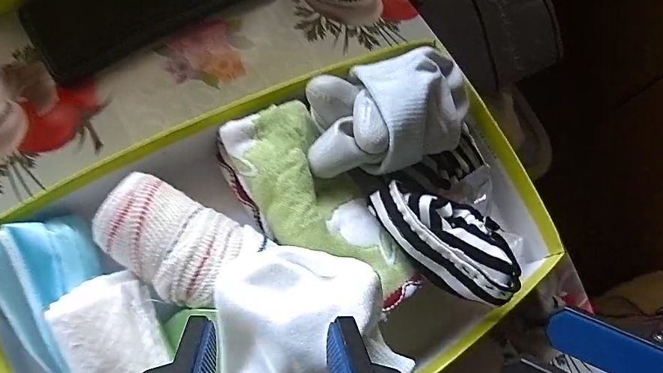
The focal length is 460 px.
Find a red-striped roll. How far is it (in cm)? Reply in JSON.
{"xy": [179, 236], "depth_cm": 17.8}
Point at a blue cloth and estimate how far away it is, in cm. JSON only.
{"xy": [39, 265], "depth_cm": 17.0}
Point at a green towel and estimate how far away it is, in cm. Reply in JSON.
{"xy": [293, 182], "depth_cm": 19.6}
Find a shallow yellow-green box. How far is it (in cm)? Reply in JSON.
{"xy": [531, 191], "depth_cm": 23.5}
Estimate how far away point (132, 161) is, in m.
0.200
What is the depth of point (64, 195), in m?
0.189
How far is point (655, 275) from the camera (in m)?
0.704
